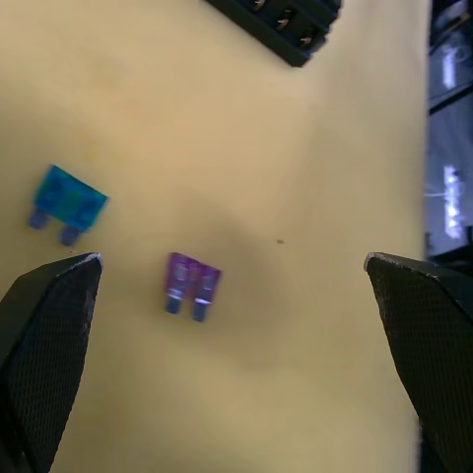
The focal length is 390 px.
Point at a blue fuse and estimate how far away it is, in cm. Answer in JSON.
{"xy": [67, 202], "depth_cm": 10.5}
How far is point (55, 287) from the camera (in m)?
0.07
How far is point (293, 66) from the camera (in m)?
0.19
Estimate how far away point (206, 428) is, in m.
0.11
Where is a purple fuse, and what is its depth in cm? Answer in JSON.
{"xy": [193, 284], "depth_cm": 12.2}
